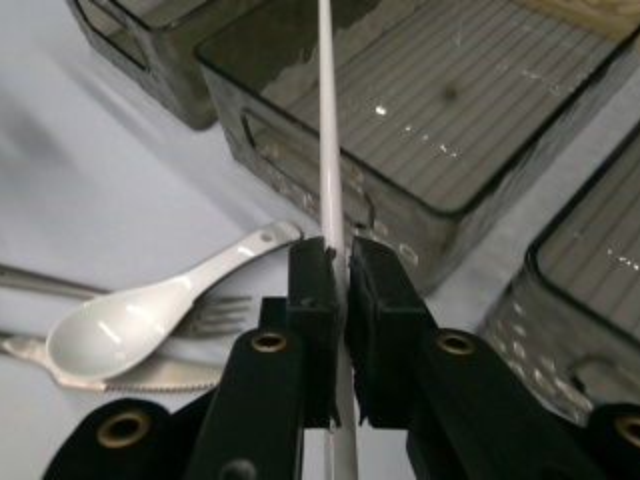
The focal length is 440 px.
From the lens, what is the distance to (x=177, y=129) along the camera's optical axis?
0.949 ft

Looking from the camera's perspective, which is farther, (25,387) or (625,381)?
(25,387)

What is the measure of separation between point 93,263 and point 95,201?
45 mm

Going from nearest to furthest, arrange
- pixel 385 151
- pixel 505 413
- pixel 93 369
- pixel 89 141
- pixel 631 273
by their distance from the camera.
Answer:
pixel 505 413, pixel 93 369, pixel 631 273, pixel 385 151, pixel 89 141

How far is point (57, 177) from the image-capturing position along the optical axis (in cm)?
27.5

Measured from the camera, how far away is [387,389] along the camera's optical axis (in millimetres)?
75

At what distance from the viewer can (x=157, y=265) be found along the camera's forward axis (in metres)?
0.237

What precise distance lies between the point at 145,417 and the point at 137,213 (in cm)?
22.2

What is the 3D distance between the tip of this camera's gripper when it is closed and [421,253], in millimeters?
79

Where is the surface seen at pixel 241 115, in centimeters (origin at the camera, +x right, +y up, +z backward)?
(-3.9, 6.2, -21.3)

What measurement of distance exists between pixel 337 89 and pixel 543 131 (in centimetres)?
15.9

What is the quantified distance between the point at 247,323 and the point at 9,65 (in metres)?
0.311

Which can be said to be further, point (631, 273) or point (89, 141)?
point (89, 141)

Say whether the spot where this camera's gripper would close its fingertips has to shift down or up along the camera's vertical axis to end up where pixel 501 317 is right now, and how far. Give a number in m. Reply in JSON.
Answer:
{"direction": "down", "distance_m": 0.024}

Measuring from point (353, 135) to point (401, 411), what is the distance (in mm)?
220

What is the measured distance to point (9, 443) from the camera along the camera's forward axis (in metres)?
0.193

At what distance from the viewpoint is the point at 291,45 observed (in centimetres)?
25.9

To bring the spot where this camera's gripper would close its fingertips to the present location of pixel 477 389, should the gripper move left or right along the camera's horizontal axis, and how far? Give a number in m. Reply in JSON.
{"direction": "right", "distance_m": 0.019}

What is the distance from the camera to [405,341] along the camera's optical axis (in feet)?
0.238

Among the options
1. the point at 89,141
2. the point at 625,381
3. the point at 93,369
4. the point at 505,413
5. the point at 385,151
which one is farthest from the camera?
the point at 89,141

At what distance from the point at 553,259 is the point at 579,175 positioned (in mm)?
58

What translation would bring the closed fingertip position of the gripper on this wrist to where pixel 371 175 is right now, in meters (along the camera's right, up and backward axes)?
(0.017, 0.031, -0.050)

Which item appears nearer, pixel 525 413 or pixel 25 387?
pixel 525 413

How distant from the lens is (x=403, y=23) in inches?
12.87

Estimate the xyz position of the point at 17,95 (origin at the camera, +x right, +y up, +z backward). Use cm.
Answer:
(-23.4, 11.2, -32.0)

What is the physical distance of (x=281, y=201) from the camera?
0.830ft

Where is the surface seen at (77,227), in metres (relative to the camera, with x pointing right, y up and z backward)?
(-0.147, 0.008, -0.254)
